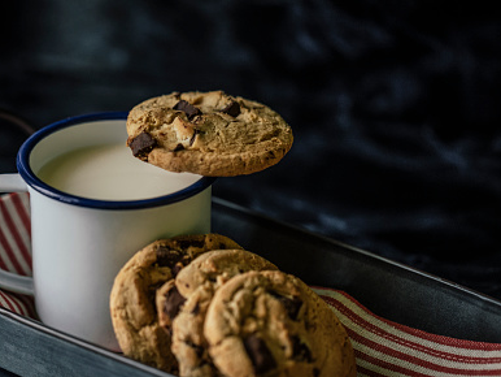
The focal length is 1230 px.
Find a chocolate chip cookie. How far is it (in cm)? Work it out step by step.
Location: (208, 134)
Opposite edges: (127, 128), (292, 139)
Size in pixels = √((292 − 127)² + (139 − 128)²) = 165 px
True size ≈ 6.8 cm
Depth = focal length × true size / size in pixels = 1230 × 6.8 / 165 = 50.7 cm
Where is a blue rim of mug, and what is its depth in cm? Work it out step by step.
Location: (86, 200)
Opposite edges: (21, 151), (203, 190)
Size in pixels = √((203 − 21)² + (190 − 151)²) = 186 px
True size ≈ 7.6 cm
Depth = focal length × true size / size in pixels = 1230 × 7.6 / 186 = 50.3 cm
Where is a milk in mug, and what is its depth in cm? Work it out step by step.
Location: (110, 174)
Opposite edges: (39, 169), (197, 180)
Size in pixels = √((197 − 39)² + (180 − 169)²) = 158 px
True size ≈ 6.8 cm
Depth = focal length × true size / size in pixels = 1230 × 6.8 / 158 = 52.9 cm
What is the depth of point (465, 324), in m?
0.516
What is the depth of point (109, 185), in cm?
51.6
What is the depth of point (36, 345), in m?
0.495
